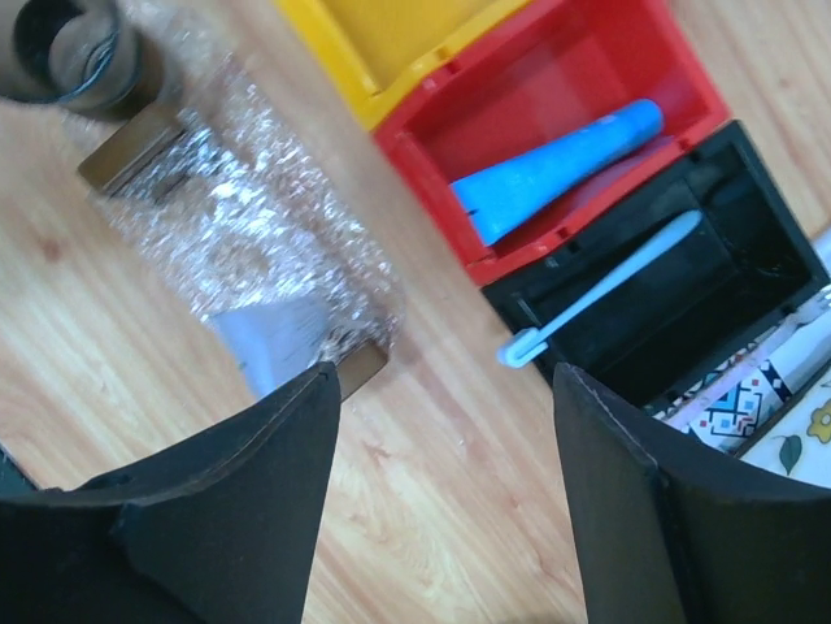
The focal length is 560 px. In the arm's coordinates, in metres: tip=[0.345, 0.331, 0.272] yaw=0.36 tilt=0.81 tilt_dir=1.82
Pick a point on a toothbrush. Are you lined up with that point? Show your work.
Toothbrush: pixel (527, 345)
Going straight down, the gripper lands at: (403, 309)
Gap right in the picture ≈ 0.077 m
Gap up in the picture ≈ -0.019 m
Picture right, in the arm's axes = (cos(yaw), sin(yaw)) = (cos(0.36), sin(0.36)) = (0.936, 0.352)
Picture up, in the arm's axes = (-sin(yaw), cos(yaw)) = (-0.352, 0.936)
Move = gap right * picture right + gap up * picture up = 0.077 * (0.936, 0.352) + (-0.019) * (-0.352, 0.936) = (0.079, 0.009) m
Goal = tip + move = (0.345, 0.331) + (0.079, 0.009) = (0.424, 0.340) m
Distance to move = sqrt(0.079^2 + 0.009^2) = 0.080 m
Lined up (within 0.02 m)? 0.080 >= 0.02, so no
